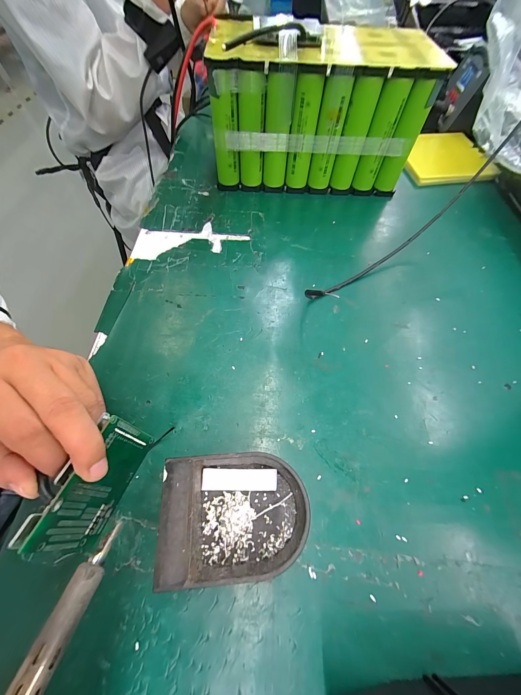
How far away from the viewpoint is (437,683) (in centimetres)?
15.9

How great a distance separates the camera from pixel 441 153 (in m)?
0.497

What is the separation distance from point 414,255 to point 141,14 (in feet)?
1.934

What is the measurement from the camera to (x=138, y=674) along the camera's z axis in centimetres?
16.2

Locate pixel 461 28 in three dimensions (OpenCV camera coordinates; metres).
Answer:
(0.494, -0.784, 0.657)

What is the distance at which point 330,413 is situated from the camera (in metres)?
0.246

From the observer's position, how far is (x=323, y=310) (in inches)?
11.94

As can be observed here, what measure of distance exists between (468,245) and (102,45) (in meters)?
0.663

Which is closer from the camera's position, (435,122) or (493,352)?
(493,352)

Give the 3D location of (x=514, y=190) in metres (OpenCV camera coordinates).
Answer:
(0.421, -0.261, 0.444)

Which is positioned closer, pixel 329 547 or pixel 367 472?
pixel 329 547

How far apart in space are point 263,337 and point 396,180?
341mm

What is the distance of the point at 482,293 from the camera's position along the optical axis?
1.060 ft

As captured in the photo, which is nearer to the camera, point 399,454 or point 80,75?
point 399,454

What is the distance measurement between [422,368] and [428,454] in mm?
84

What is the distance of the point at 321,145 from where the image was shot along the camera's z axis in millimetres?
362

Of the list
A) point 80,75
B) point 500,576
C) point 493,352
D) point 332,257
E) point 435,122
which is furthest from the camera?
point 435,122

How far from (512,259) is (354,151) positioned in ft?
0.837

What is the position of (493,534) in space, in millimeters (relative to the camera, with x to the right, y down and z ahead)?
(176, 141, 202)

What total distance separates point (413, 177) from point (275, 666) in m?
0.598

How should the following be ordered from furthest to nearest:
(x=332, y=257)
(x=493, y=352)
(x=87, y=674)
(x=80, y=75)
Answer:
(x=80, y=75)
(x=332, y=257)
(x=493, y=352)
(x=87, y=674)

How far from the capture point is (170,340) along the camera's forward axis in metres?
0.278

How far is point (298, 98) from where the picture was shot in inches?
12.66
